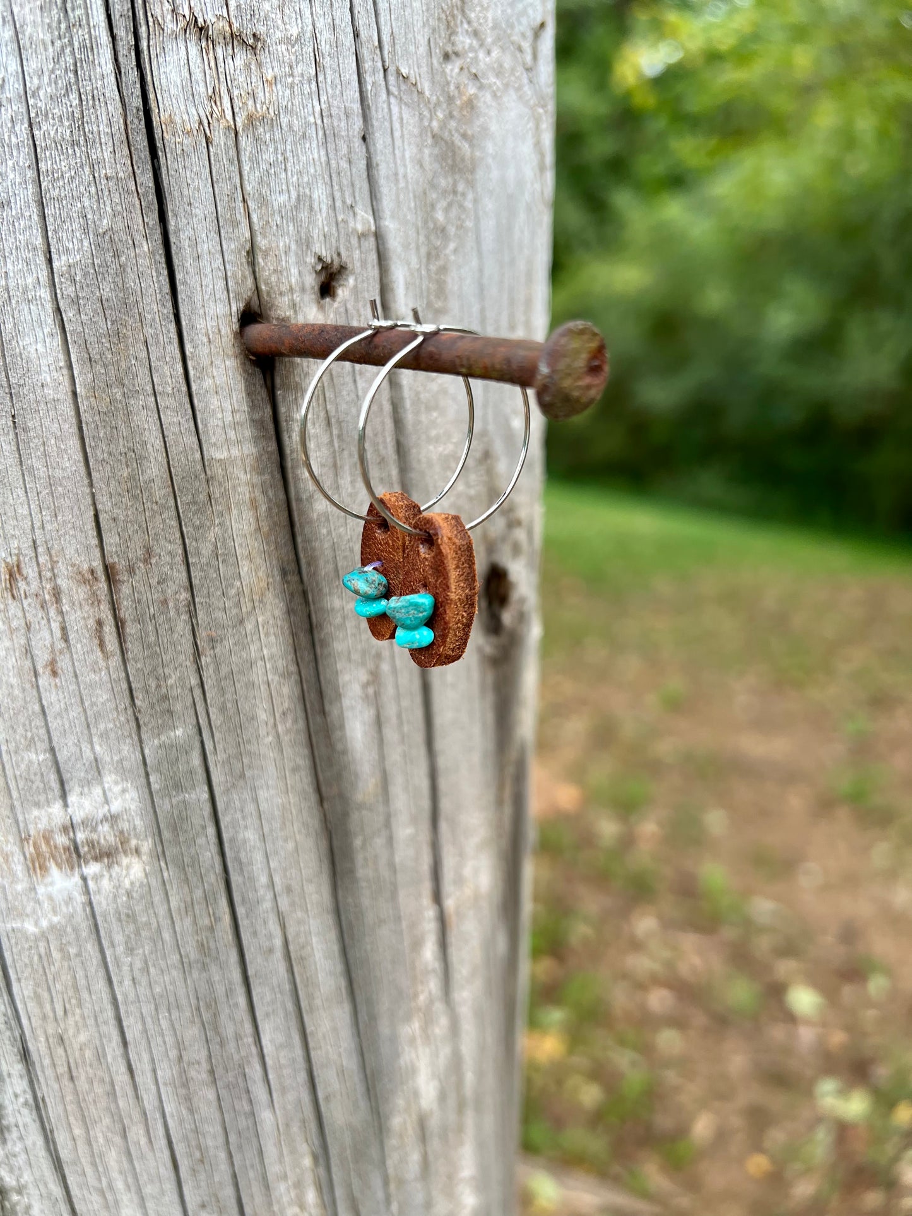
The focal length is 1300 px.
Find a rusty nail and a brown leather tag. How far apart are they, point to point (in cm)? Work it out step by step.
Rusty nail: pixel (460, 356), depth ≈ 18.5 cm
Brown leather tag: pixel (444, 585), depth ≈ 19.8 cm
Difference in the image plane ≈ 3.2 cm
Depth difference = 19.8 - 18.5 = 1.3 cm
Distance = √(difference in the image plane² + depth difference²) = √(3.2² + 1.3²) = 3.5 cm
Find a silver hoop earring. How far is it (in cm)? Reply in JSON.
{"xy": [410, 535], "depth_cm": 20.2}
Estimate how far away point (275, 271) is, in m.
0.211
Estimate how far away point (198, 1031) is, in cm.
22.9
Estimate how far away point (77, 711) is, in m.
0.207
